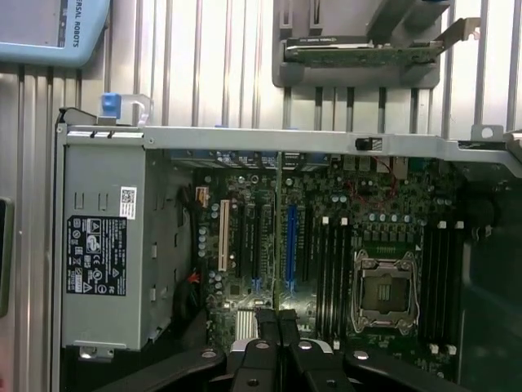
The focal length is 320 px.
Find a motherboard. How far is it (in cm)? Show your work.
Position in the image: (347, 240)
Edges: (198, 256), (459, 270)
Size in pixels = √((459 - 198)² + (270 - 256)²) = 261 px
Physical size ≈ 31.6 cm
Distance = focal length × physical size / size in pixels = 320 × 31.6 / 261 = 38.7 cm
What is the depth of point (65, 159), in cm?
25.6
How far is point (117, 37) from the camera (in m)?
0.419
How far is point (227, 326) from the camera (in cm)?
40.1
